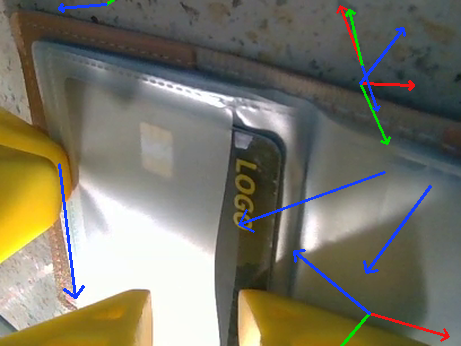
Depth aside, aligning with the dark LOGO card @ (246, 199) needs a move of 0.9 centimetres right and 2.8 centimetres up.
